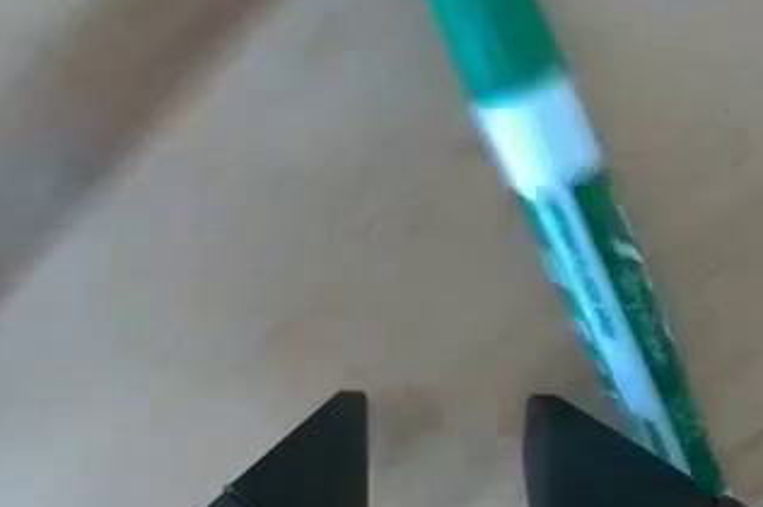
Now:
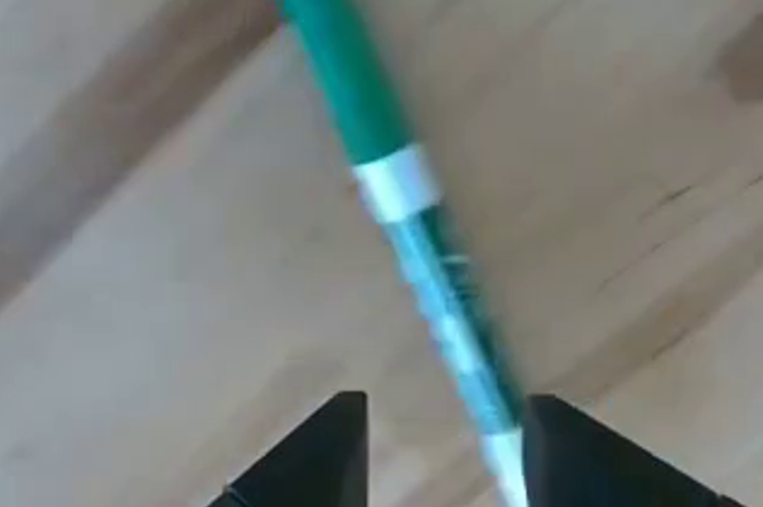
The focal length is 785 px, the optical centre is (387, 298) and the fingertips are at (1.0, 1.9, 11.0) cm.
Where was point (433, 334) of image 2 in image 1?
[585, 359]
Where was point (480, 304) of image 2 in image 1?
[656, 322]
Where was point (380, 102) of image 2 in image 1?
[511, 8]
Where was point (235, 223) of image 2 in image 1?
[304, 192]
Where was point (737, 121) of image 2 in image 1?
out of view
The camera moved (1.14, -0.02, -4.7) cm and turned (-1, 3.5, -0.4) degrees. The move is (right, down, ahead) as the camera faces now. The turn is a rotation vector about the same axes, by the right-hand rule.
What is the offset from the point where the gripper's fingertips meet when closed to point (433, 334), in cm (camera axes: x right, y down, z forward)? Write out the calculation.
In image 1: (585, 359)
Lens distortion: small
With the camera's turn undone = (585, 359) rotated by (1, -3.5, 0.4) degrees = (534, 346)
Parallax in x = 534 - 433 = 101 px
Pixels from centre = 534 - 387 = 147 px
Depth = (focal length · move right - pixels from centre · move ahead) / parallax = (785 · 1.14 - 147 · (-4.7)) / 101 = (894.9 - (-690.9)) / 101 = 1585.8 / 101 = 15.7 cm
Right of the camera = (x - centre x) · depth / focal length = (433 - 387) · 15.7 / 785 = 0.9 cm
Down from the camera = (y - centre y) · depth / focal length = (334 - 298) · 15.7 / 785 = 0.7 cm
From the fingertips = (right, down, depth) - fingertips = (0.9, 0.7, 15.7) - (1.0, 1.9, 11.0) = (-0.1, -1.2, 4.7) cm
Would closing now pinch that exact spot? no
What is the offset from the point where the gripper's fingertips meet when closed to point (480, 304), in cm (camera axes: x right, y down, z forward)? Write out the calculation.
In image 1: (656, 322)
Lens distortion: small
With the camera's turn undone = (656, 322) rotated by (1, -3.5, 0.4) degrees = (603, 310)
Parallax in x = 603 - 480 = 123 px
Pixels from centre = 603 - 387 = 216 px
Depth = (focal length · move right - pixels from centre · move ahead) / parallax = (785 · 1.14 - 216 · (-4.7)) / 123 = (894.9 - (-1015.2)) / 123 = 1910.1 / 123 = 15.5 cm
Right of the camera = (x - centre x) · depth / focal length = (480 - 387) · 15.5 / 785 = 1.8 cm
Down from the camera = (y - centre y) · depth / focal length = (304 - 298) · 15.5 / 785 = 0.1 cm
From the fingertips = (right, down, depth) - fingertips = (1.8, 0.1, 15.5) - (1.0, 1.9, 11.0) = (0.8, -1.8, 4.5) cm
Would closing now pinch that exact spot? no
